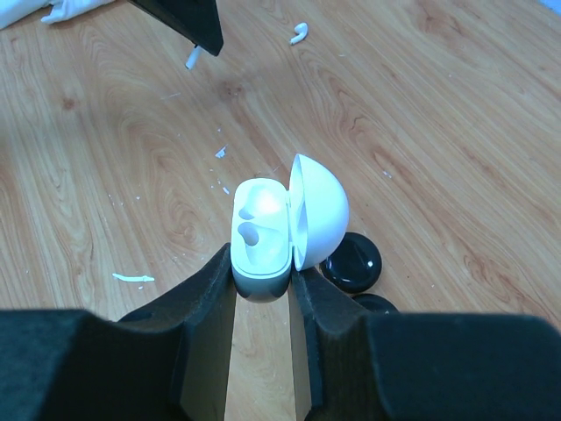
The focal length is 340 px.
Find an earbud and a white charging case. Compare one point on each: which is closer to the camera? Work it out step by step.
Earbud: pixel (301, 28), depth: about 40.4 cm
White charging case: pixel (281, 227), depth: about 11.9 cm
Compare the depths: 11.9 < 40.4
Closer: white charging case
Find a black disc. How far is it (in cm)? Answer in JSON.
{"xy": [353, 267], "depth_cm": 26.0}
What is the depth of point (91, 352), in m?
0.037
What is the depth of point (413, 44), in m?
0.408
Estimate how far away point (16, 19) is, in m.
0.403
